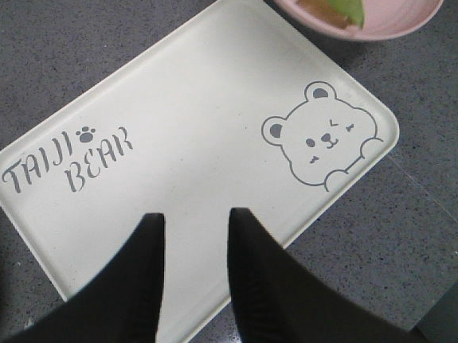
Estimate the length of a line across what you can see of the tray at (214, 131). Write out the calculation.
Actual size ≈ 38.0 cm
Opposite edges: (54, 283), (309, 42)
Size in pixels = √((309 - 54)² + (283 - 42)²) = 351 px
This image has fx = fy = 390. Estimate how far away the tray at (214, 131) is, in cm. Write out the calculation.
Depth = focal length × actual size / size in pixels = 390 × 38.0 / 351 = 42.2 cm
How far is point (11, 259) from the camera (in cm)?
39.2
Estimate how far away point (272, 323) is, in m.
0.069
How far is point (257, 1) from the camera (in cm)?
49.8
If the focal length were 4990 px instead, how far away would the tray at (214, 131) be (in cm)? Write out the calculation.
Depth = focal length × actual size / size in pixels = 4990 × 38.0 / 351 = 540.2 cm
